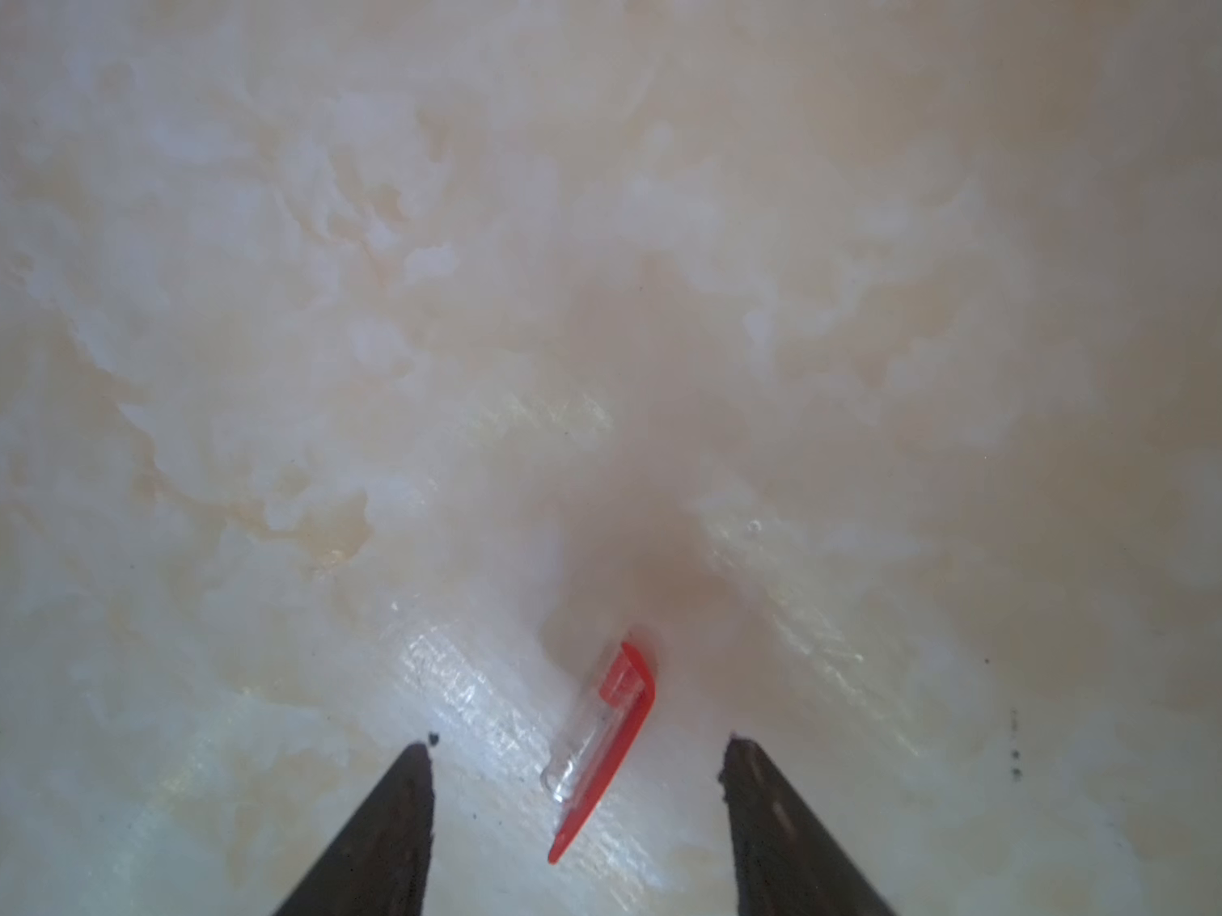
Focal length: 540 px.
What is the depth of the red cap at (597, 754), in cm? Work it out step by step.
Actual size ~ 1.6 cm
Opposite edges: (558, 734), (620, 766)
Size in pixels = sqrt((620 - 558)**2 + (766 - 734)**2) = 70 px
Distance from the camera = focal length * actual size / size in pixels = 540 * 1.6 / 70 = 12.3 cm
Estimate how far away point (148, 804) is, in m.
0.15
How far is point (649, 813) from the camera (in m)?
0.13
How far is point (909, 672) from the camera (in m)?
0.12
